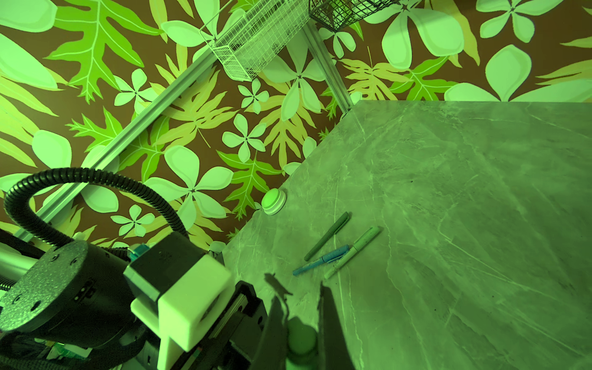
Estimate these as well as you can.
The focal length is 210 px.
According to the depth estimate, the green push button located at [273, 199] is 648 millimeters from the camera.
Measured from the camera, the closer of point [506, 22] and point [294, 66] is point [506, 22].
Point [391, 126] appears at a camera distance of 568 millimeters.
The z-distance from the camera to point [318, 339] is 70 millimeters.
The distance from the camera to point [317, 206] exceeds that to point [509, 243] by 276 millimeters.
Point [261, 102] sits 685 millimeters from the camera.
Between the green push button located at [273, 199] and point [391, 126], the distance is 392 millimeters.
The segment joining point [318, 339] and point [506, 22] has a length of 515 millimeters.
